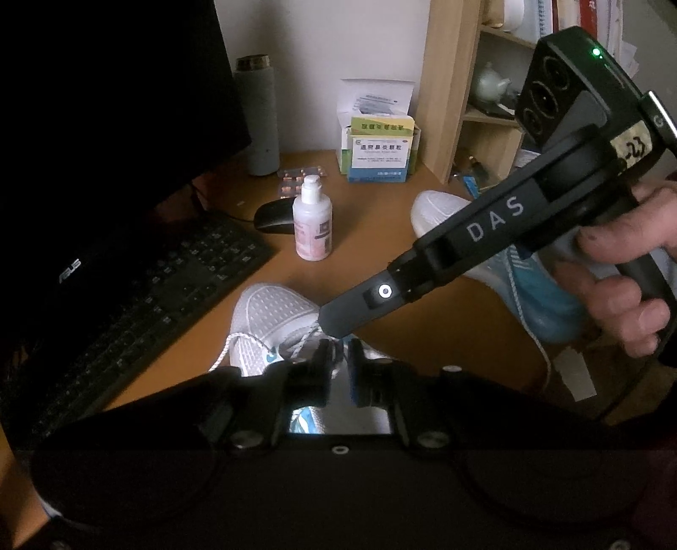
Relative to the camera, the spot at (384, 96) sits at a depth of 491 millimetres.
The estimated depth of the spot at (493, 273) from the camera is 349 millimetres.
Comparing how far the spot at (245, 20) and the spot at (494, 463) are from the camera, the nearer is the spot at (494, 463).
